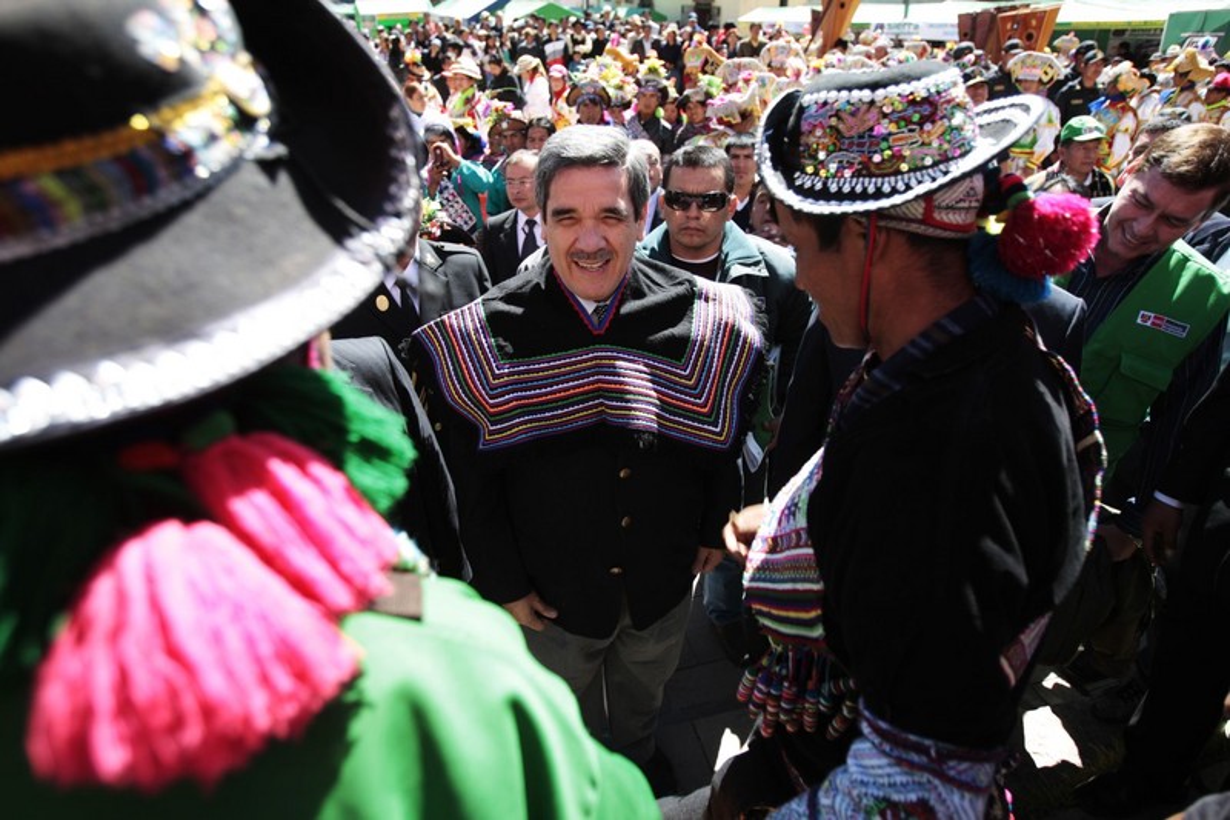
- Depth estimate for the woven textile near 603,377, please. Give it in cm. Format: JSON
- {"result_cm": 136.8}
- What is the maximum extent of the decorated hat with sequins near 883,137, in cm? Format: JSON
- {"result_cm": 29.9}
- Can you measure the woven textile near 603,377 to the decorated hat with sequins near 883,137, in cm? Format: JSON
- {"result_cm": 56.7}
